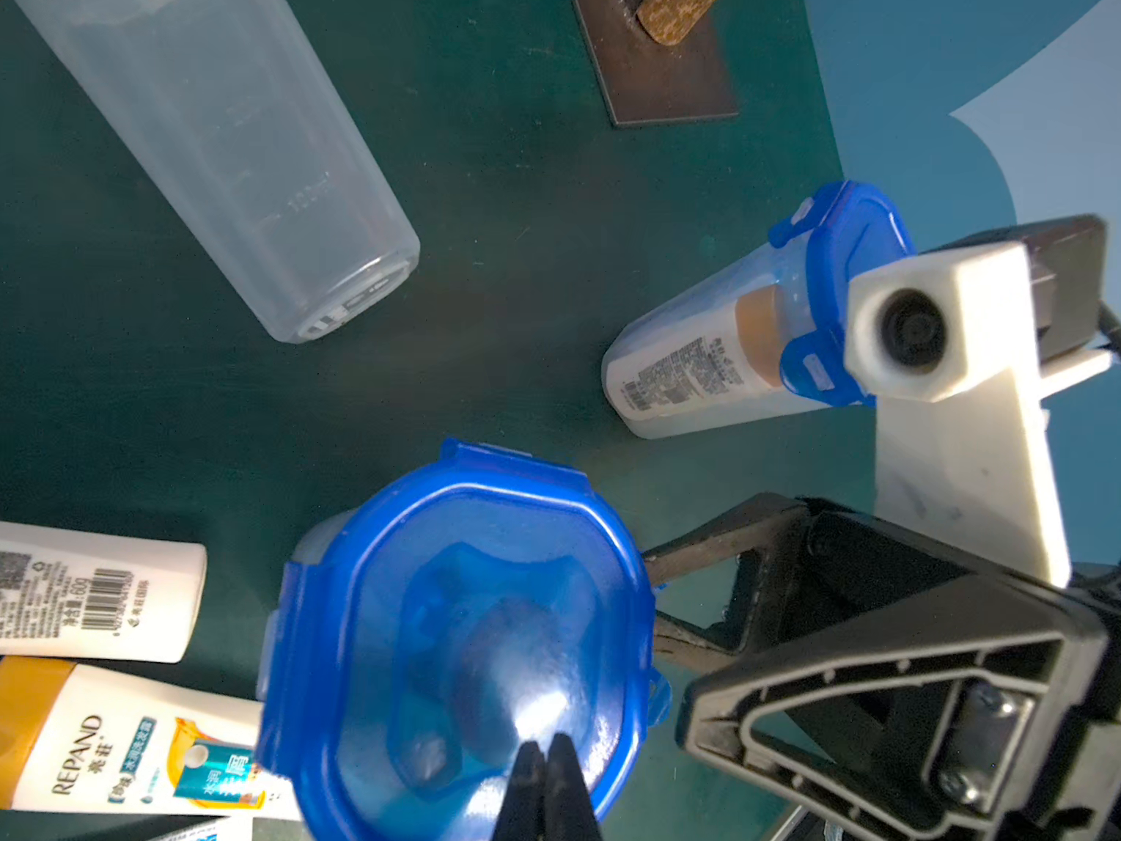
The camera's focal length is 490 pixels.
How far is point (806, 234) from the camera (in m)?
0.19
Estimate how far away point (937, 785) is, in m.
0.11
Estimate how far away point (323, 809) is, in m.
0.08
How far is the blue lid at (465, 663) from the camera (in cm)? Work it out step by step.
True size ≈ 8.3 cm
Edges: (274, 638), (649, 688)
Size in pixels = sqrt((649 - 274)^2 + (688 - 638)^2) = 378 px
Depth = focal length * true size / size in pixels = 490 * 8.3 / 378 = 10.8 cm
